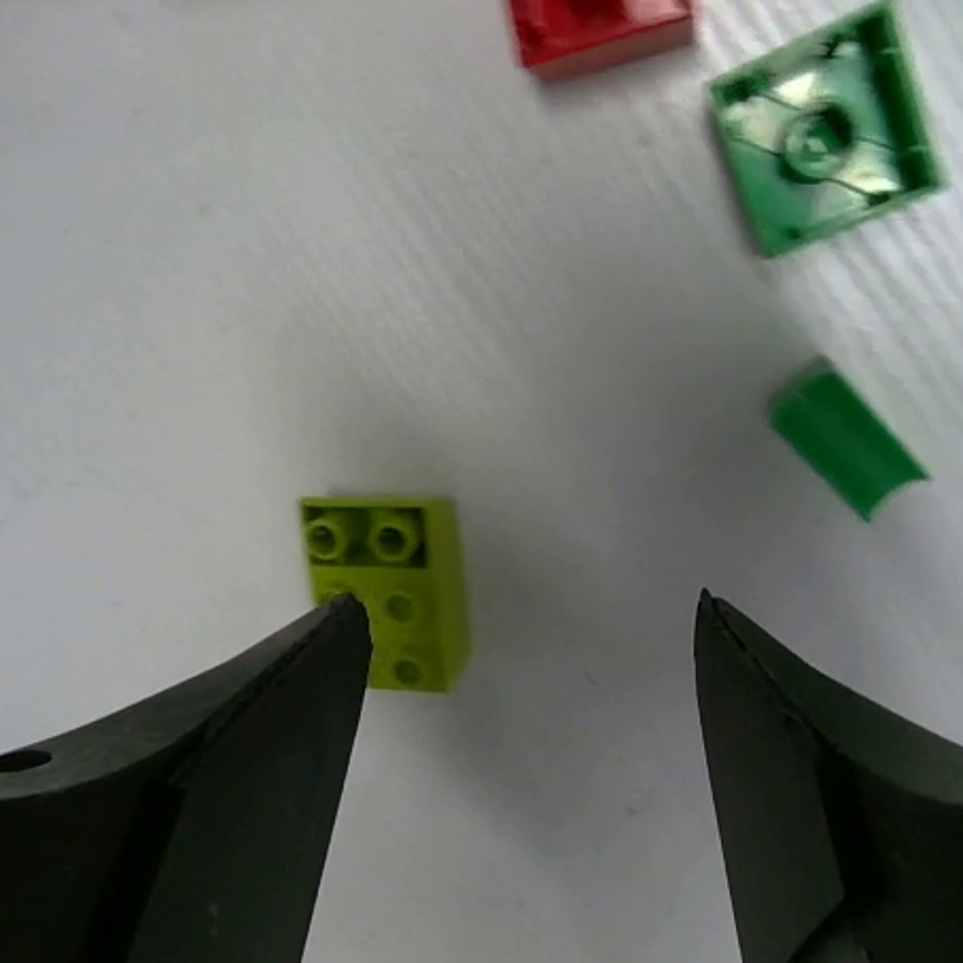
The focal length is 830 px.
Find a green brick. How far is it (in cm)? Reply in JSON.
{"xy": [821, 128], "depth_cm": 14.4}
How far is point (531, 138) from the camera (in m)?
0.171
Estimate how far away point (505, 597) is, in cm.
20.7
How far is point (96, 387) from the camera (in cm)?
20.8
